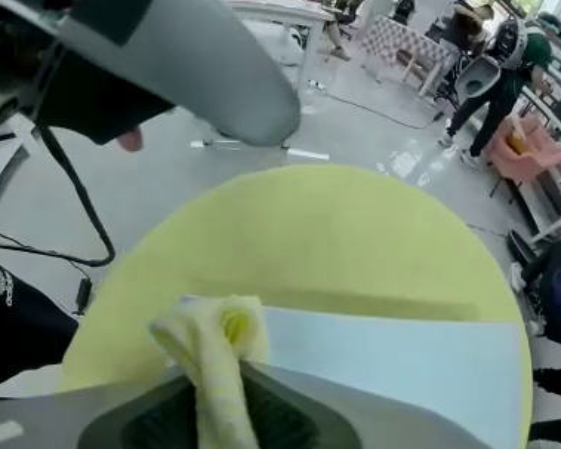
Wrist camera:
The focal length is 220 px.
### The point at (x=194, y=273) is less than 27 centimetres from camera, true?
yes

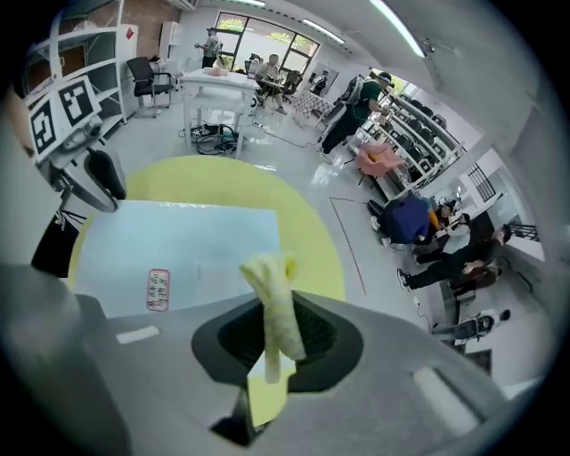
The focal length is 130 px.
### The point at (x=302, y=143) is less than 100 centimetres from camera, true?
no

